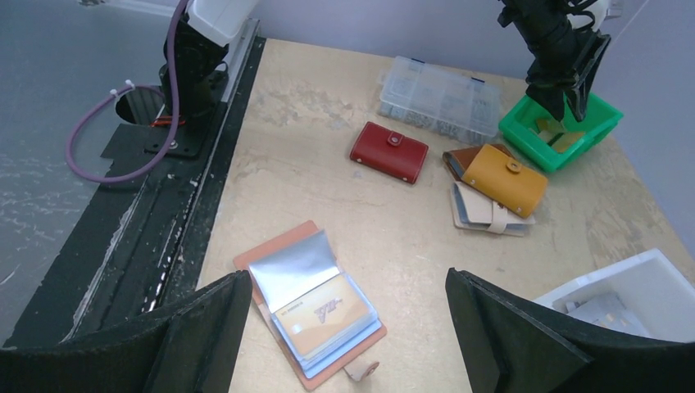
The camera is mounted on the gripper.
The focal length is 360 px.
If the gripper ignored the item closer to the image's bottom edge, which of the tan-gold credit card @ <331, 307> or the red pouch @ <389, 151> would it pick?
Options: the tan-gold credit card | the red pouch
the red pouch
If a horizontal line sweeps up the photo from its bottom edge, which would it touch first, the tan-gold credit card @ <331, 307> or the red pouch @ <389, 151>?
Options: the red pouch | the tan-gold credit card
the tan-gold credit card
